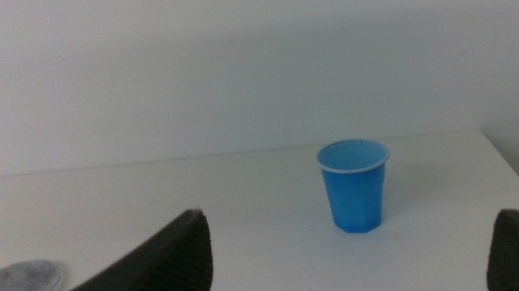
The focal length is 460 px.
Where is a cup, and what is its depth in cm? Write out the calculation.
Location: (352, 159)
Edges: (353, 139), (353, 232)
Size in pixels = 232 - 139 = 93 px
True size: about 9.3 cm
Depth = focal length * true size / size in pixels = 460 * 9.3 / 93 = 46.0 cm
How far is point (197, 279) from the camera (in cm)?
10.7
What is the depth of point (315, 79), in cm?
63.6
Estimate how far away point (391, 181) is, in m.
0.542
